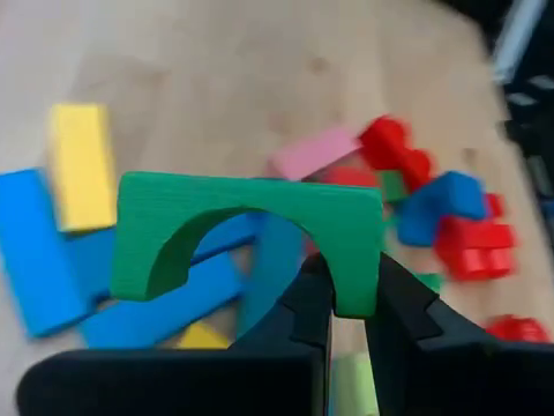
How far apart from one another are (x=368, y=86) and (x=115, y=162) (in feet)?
0.772

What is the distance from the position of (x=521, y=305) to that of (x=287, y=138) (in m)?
0.239

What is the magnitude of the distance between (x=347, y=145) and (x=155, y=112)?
0.136 meters

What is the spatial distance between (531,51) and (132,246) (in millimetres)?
667

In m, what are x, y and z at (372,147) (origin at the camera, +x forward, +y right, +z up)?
(0.284, 0.074, 0.047)

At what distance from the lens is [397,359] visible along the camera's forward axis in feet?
0.234

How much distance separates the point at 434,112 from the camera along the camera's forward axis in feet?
1.218

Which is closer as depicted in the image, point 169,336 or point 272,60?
point 169,336

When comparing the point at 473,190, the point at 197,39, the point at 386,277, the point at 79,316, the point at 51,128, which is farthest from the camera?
the point at 197,39

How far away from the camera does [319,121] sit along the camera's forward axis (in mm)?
298

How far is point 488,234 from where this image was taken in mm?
271

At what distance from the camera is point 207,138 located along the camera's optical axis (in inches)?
9.79

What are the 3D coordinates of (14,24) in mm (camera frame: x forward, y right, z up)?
(230, -153, 107)

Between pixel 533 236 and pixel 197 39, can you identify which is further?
pixel 533 236

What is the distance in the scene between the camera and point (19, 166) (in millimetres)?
197

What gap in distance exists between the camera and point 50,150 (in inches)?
8.12

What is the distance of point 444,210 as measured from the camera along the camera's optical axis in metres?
0.233

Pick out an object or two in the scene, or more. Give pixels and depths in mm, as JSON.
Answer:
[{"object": "green arch block", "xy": [249, 194], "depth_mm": 84}]
